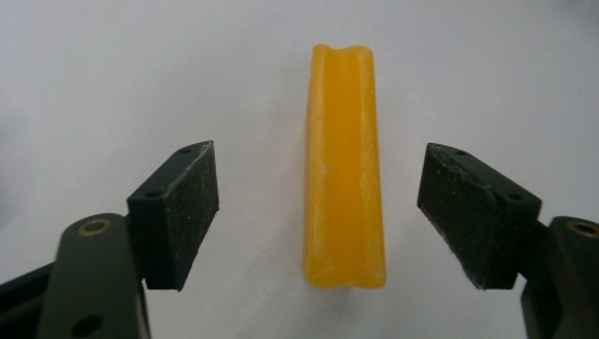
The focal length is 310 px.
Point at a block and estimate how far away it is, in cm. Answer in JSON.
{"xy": [344, 170], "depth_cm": 12.5}
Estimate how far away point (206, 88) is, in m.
0.215
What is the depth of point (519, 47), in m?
0.230
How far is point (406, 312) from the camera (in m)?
0.173
